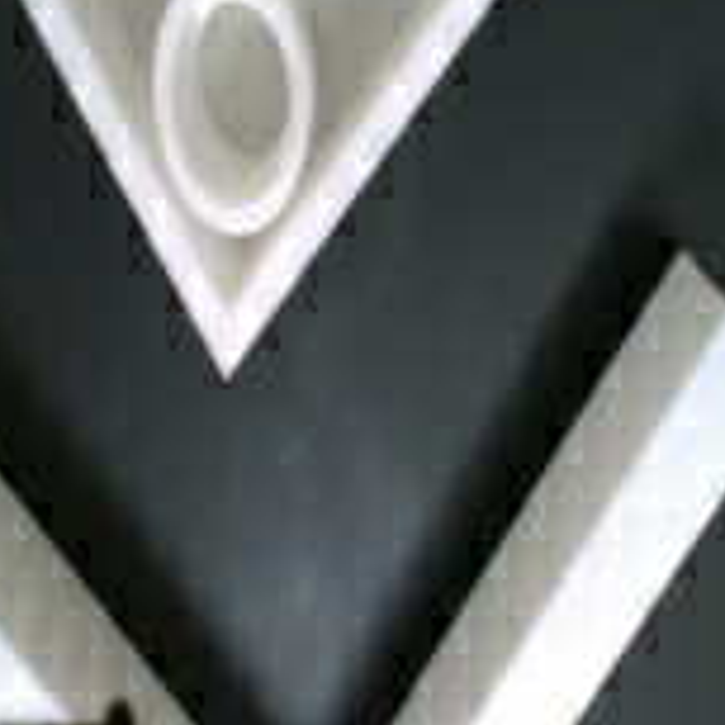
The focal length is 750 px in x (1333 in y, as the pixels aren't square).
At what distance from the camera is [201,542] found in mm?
207

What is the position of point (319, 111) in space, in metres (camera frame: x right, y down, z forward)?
(-0.010, -0.035, 0.185)

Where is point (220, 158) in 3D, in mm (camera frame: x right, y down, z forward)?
(-33, -27, 178)

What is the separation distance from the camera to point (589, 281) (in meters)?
0.197

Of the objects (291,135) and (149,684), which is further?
(149,684)

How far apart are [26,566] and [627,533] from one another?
147mm

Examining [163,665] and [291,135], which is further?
[163,665]

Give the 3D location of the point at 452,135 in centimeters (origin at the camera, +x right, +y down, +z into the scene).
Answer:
(2.3, -3.3, 18.9)

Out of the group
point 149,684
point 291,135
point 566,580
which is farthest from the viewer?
point 149,684

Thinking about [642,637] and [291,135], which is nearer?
[291,135]

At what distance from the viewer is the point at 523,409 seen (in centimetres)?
20.3

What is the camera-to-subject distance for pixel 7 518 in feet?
0.627

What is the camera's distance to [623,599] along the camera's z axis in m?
0.184

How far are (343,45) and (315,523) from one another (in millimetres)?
73

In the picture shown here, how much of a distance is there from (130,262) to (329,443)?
57mm

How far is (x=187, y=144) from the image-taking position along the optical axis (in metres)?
0.164

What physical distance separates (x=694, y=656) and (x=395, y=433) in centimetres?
10.0

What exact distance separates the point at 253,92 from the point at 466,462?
0.079 meters

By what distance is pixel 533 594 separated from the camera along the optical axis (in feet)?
0.607

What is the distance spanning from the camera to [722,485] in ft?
0.586

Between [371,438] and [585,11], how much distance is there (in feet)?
0.271

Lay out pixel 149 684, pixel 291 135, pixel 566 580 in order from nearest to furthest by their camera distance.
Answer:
1. pixel 291 135
2. pixel 566 580
3. pixel 149 684

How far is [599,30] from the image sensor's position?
18.6 cm
